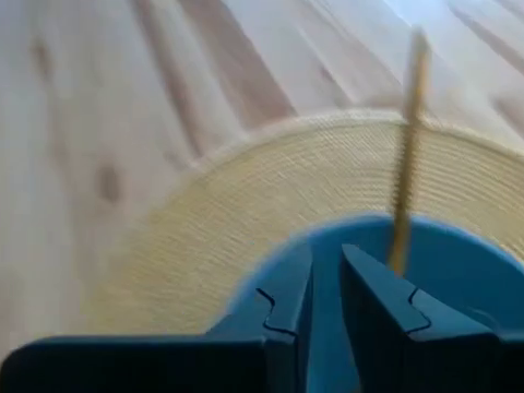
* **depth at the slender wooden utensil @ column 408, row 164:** 25.2 cm
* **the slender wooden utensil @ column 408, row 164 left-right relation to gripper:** right
